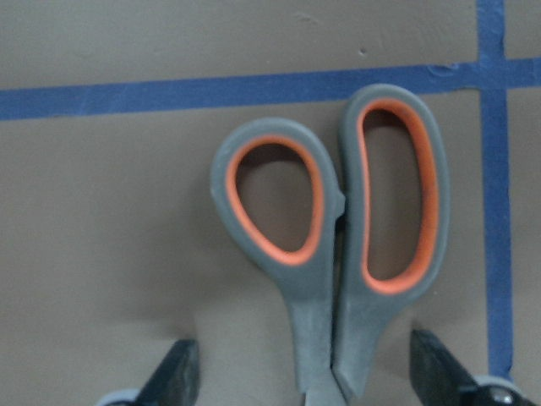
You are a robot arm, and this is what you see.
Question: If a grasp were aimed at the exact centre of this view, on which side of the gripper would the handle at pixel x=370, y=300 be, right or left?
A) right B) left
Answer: A)

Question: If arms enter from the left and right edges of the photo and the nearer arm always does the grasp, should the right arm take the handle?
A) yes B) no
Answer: A)

